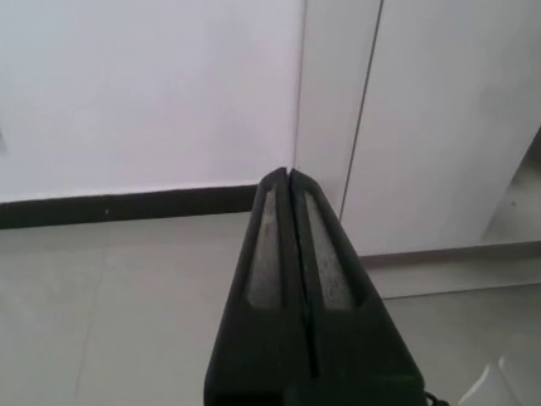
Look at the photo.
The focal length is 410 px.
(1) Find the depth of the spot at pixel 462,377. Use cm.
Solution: 62.1 cm or so.
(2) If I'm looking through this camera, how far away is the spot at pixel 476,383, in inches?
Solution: Maybe 24.2 in.
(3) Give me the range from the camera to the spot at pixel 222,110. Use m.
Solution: It's about 0.669 m away.
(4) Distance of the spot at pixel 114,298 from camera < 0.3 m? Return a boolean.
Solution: false
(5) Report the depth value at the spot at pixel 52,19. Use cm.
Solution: The depth is 54.3 cm.
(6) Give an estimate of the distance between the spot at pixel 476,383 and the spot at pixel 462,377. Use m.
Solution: Just about 0.020 m.
